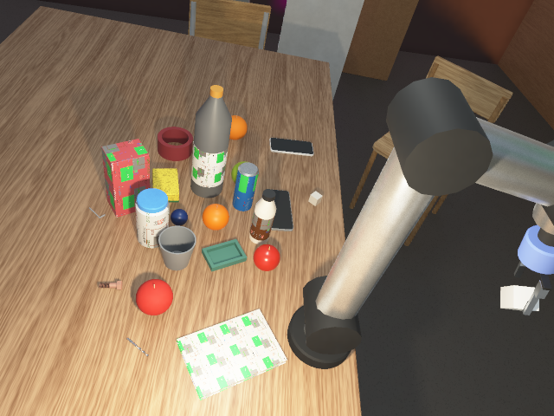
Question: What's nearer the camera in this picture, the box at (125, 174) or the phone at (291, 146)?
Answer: The box.

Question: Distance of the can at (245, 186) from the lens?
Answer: 114.6cm.

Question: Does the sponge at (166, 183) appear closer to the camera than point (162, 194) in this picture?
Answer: No.

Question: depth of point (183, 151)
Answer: 129.0cm.

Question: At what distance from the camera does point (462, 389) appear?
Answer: 198.2cm.

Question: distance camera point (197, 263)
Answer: 107.0cm.

